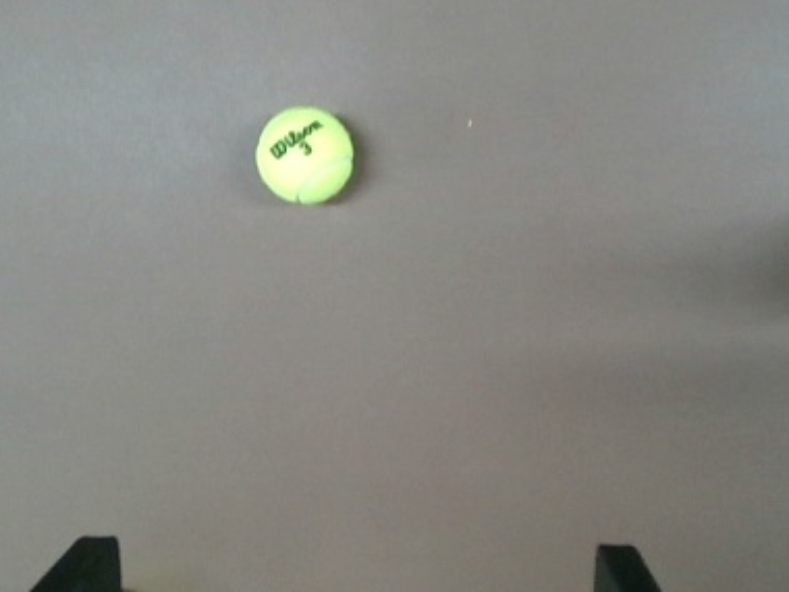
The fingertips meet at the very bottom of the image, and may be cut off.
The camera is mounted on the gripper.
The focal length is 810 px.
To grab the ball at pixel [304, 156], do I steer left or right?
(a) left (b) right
(a) left
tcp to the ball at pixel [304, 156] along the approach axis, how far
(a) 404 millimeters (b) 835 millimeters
(a) 404 millimeters
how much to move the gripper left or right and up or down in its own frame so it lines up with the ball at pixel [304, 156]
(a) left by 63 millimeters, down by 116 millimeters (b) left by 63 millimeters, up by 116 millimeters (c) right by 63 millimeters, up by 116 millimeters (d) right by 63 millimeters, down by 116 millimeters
(b) left by 63 millimeters, up by 116 millimeters
